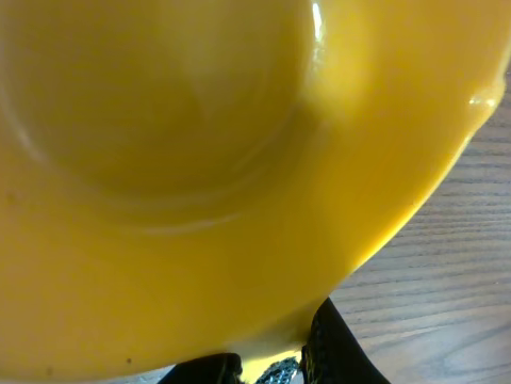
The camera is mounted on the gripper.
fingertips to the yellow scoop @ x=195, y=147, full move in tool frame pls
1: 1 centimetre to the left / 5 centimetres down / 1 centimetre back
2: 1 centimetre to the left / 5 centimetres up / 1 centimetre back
2
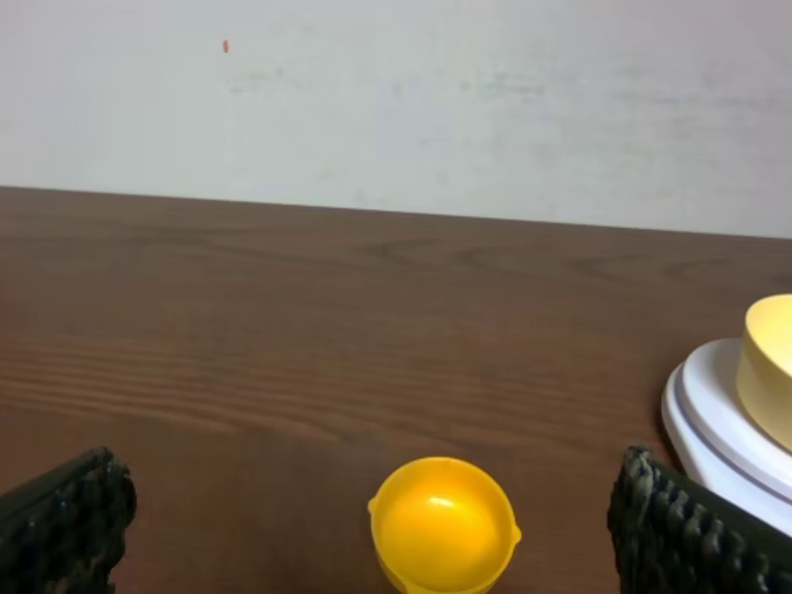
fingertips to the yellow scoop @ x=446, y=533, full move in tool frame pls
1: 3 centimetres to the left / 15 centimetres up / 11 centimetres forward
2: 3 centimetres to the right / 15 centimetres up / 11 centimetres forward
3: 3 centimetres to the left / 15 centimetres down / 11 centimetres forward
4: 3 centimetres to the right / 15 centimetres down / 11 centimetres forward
4
